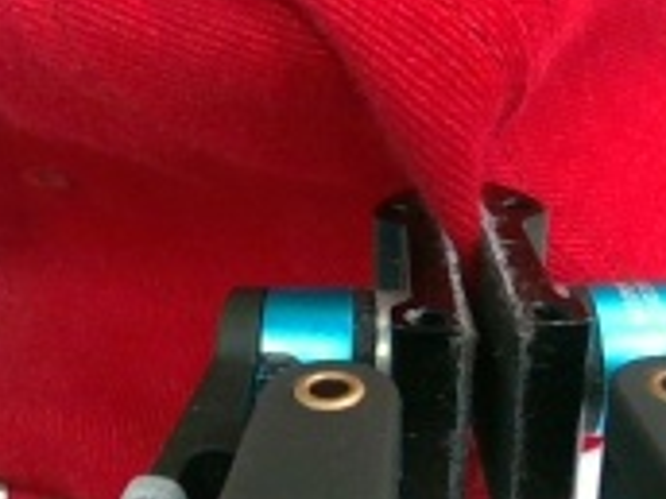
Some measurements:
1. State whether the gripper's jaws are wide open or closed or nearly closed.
The gripper is nearly closed, with a fold of material between its jaws.
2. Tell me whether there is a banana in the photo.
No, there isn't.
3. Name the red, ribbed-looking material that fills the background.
Red fabric
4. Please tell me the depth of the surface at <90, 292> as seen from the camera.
14.4cm
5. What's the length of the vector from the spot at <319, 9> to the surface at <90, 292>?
7.2cm
